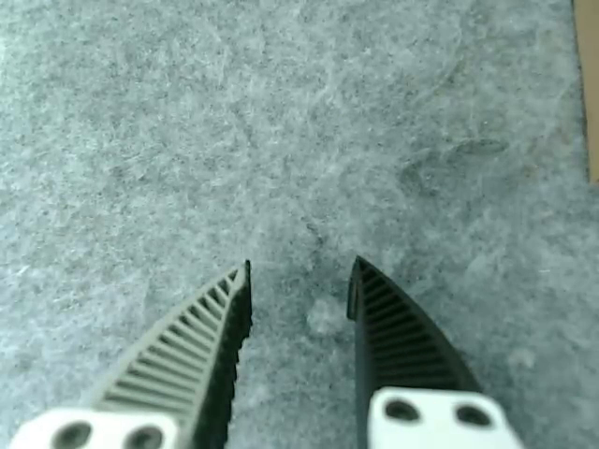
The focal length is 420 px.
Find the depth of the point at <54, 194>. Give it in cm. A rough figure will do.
About 15 centimetres.
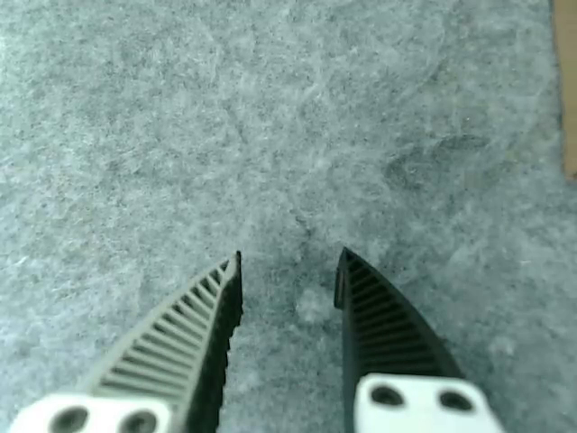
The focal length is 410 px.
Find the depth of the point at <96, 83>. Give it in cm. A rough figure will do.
About 16 centimetres.
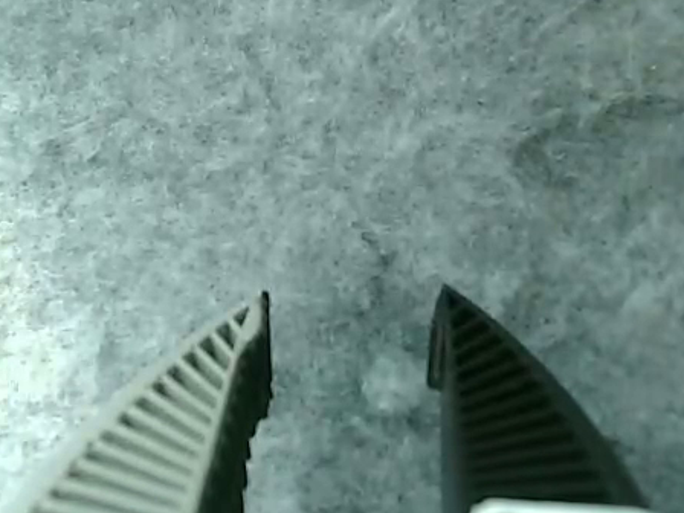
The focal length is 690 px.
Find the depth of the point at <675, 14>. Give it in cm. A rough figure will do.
About 15 centimetres.
